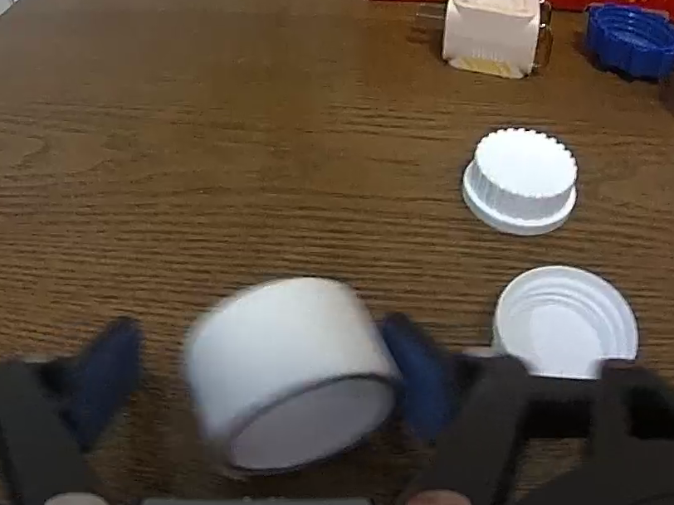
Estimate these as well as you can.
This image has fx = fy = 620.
1. How wide is the white tape roll seen at (288, 369), for grasping purposes?
~4.2 cm.
2. How far off is the white tape roll seen at (288, 369) from whoever took this picture?
~11.8 cm.
